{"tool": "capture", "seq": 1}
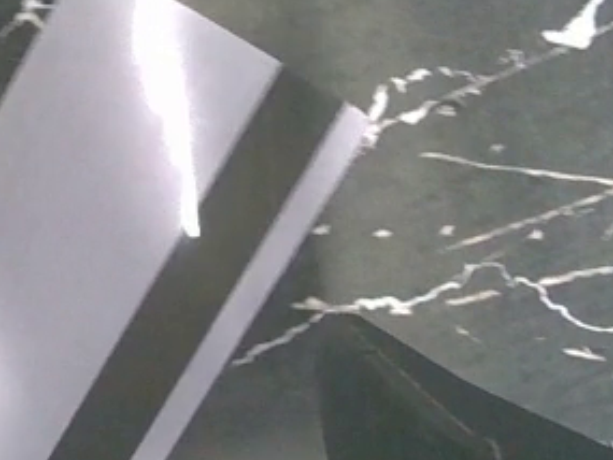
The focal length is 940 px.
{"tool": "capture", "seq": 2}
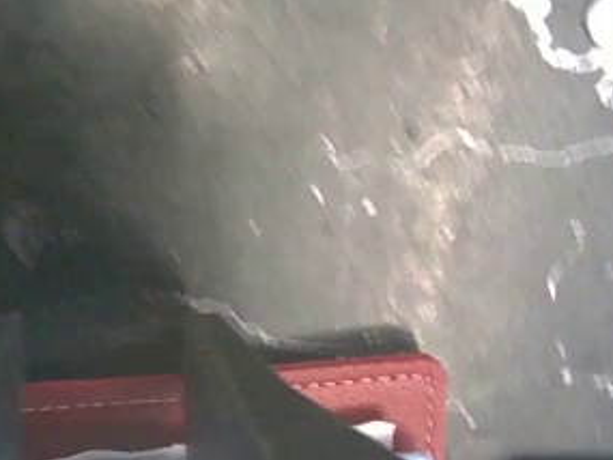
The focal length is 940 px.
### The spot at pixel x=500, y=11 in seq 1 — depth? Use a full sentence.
Looking through the camera, the spot at pixel x=500, y=11 in seq 1 is about 16 centimeters away.

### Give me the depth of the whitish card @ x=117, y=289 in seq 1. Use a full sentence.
By my estimate, the whitish card @ x=117, y=289 in seq 1 is 15 centimeters from the camera.

